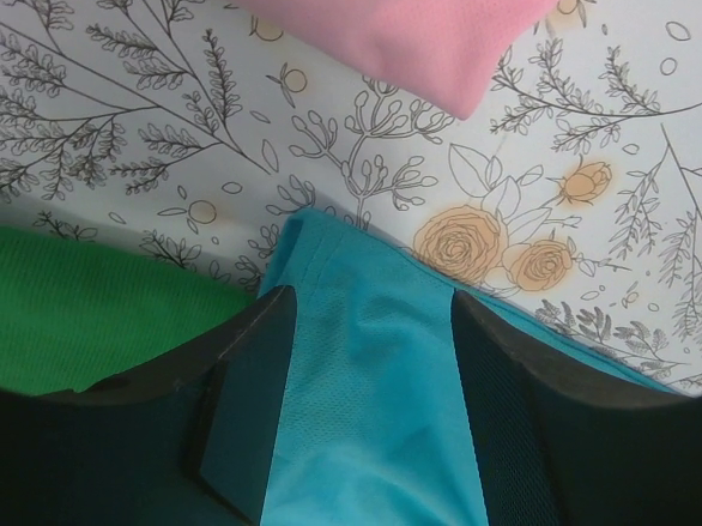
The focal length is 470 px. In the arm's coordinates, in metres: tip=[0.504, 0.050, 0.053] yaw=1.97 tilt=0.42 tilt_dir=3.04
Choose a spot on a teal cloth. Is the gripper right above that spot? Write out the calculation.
Teal cloth: pixel (374, 448)
Going straight down, the gripper lands at: (353, 253)
Error right in the picture ≈ 0.005 m
Error up in the picture ≈ -0.091 m
Picture right, in the arm's axes = (cos(yaw), sin(yaw)) = (cos(1.97), sin(1.97)) = (-0.389, 0.921)
Picture up, in the arm's axes = (-sin(yaw), cos(yaw)) = (-0.921, -0.389)
Move = error right · picture right + error up · picture up = 0.005 · (-0.389, 0.921) + (-0.091) · (-0.921, -0.389) = (0.082, 0.040) m
Target = tip + move = (0.504, 0.050) + (0.082, 0.040) = (0.586, 0.090) m
Length of the move = √(0.082² + 0.040²) = 0.091 m
Lined up (within 0.02 m)? 0.091 ≥ 0.02, so no
